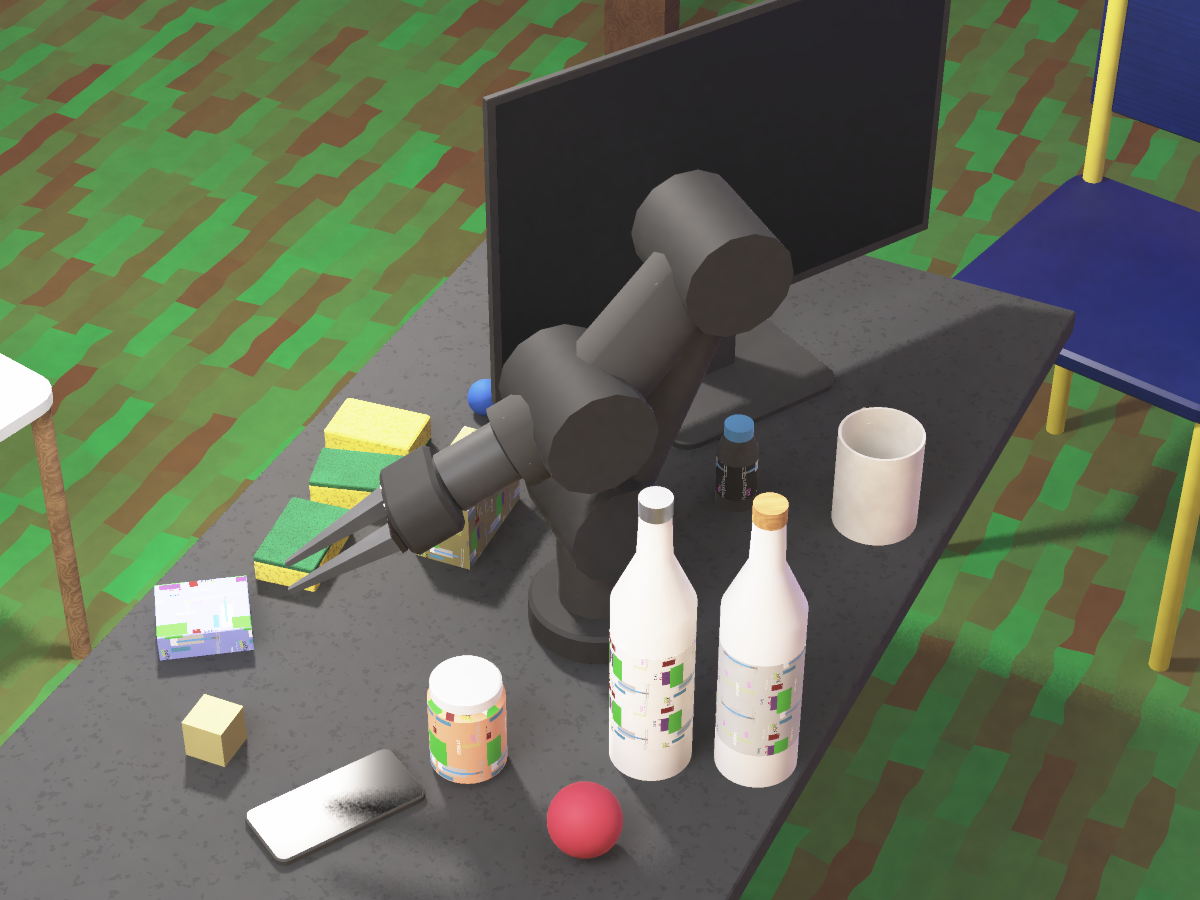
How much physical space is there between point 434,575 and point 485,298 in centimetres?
48.1

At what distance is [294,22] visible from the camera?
191.85 inches

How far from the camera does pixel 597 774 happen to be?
88.27 inches

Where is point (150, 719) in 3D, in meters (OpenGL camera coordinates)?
(-0.417, -0.250, -2.295)

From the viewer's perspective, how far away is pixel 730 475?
2.505 m

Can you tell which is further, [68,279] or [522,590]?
[68,279]

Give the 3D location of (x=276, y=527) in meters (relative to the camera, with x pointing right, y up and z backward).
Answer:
(-0.323, -0.077, -2.465)

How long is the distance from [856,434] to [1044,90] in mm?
2344

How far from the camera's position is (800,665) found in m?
2.161

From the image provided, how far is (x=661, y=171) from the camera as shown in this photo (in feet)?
8.136

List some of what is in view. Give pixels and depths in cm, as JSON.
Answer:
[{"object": "bottle", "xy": [761, 658], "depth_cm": 213.1}, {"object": "phone", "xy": [334, 807], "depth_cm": 219.8}]

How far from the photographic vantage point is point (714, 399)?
2666 mm

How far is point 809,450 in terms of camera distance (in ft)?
8.575

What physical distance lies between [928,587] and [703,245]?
1.536 m

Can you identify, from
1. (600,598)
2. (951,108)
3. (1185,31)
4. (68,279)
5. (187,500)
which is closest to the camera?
(600,598)

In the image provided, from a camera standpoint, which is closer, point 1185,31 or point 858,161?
point 858,161

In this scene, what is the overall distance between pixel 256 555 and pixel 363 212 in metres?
1.976

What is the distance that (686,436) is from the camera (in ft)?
8.581
